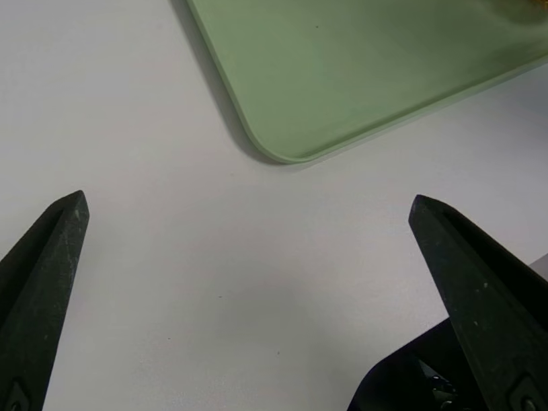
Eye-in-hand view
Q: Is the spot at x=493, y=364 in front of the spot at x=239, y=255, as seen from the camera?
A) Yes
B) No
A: A
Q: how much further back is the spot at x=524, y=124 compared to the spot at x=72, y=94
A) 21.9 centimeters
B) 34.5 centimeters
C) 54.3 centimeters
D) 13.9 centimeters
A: D
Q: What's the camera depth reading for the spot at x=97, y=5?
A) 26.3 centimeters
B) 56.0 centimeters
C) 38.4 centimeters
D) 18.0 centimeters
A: A
